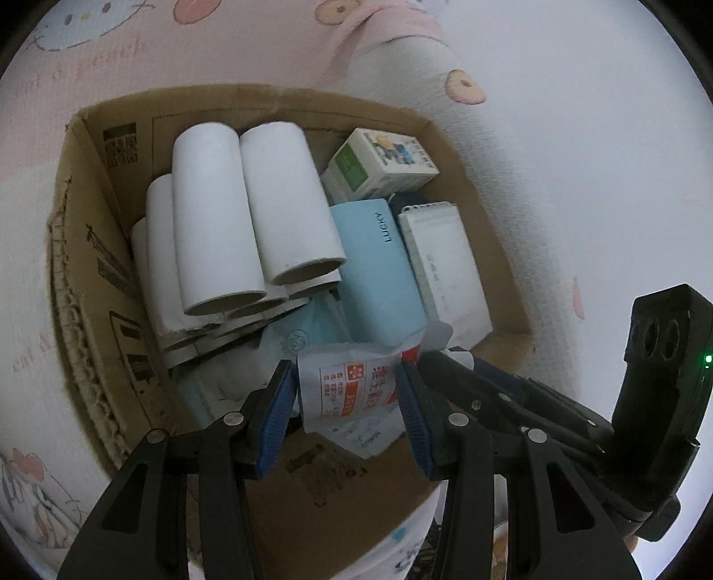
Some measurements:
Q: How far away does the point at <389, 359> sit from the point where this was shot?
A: approximately 124 millimetres
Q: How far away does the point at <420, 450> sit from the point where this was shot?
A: approximately 74 millimetres
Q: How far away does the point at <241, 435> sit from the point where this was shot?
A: approximately 71 millimetres
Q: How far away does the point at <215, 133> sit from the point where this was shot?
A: approximately 125 millimetres
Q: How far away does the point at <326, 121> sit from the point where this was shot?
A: approximately 187 millimetres
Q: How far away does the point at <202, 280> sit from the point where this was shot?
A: approximately 117 millimetres
